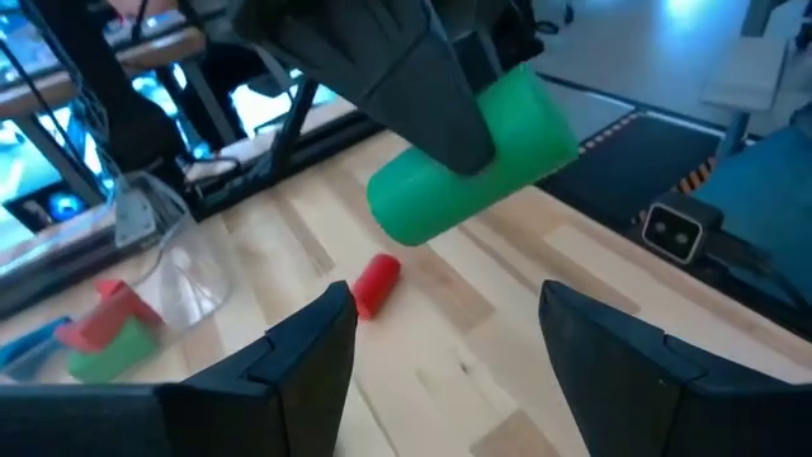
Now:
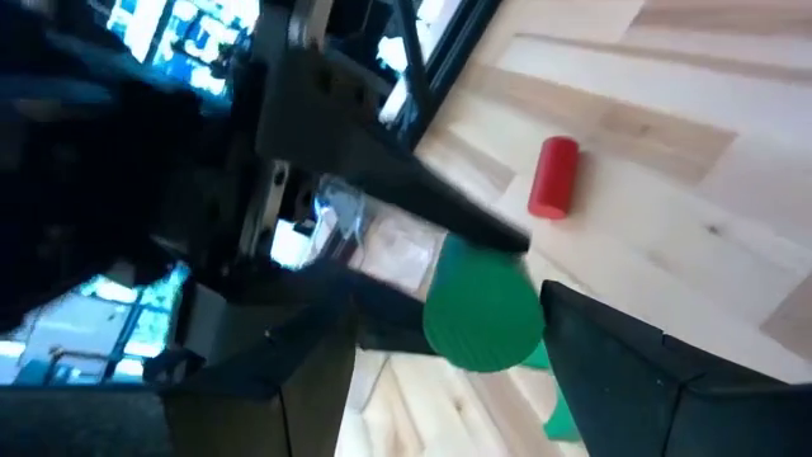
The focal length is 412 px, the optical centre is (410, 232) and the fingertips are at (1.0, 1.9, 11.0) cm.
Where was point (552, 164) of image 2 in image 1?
[379, 274]
